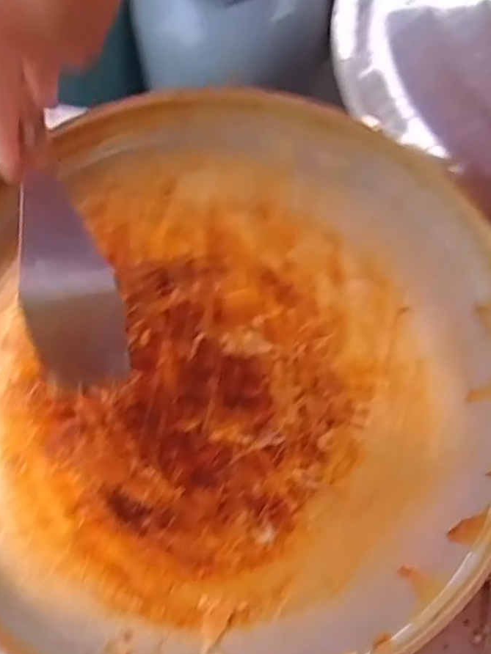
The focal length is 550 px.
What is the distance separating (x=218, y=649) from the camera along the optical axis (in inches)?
16.46

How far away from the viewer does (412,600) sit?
1.409 feet

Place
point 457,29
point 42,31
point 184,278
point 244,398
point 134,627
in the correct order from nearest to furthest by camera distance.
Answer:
1. point 42,31
2. point 134,627
3. point 244,398
4. point 184,278
5. point 457,29

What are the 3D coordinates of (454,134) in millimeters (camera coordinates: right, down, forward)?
(217, -186, 644)

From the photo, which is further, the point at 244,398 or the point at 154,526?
the point at 244,398

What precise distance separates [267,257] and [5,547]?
1.186ft

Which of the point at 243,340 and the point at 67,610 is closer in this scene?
the point at 67,610

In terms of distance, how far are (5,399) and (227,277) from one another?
9.35 inches

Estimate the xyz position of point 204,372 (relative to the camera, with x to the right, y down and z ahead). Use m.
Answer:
(-0.039, 0.047, 0.525)

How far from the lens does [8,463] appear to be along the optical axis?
483 mm

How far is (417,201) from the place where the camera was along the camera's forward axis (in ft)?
1.91

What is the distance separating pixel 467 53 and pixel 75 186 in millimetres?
429

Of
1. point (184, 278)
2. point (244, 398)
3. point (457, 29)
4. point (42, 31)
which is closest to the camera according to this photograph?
point (42, 31)

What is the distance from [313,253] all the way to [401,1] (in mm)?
555

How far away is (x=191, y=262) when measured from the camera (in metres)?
0.57

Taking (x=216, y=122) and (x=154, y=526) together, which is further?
(x=216, y=122)

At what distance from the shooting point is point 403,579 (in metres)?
0.44

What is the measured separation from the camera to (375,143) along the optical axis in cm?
58.4

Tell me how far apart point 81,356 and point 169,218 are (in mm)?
190

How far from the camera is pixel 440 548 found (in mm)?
452

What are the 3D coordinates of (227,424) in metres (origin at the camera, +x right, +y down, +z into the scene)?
(-0.017, 0.093, 0.505)

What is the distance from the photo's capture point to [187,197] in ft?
1.99

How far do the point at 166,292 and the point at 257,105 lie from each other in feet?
0.63
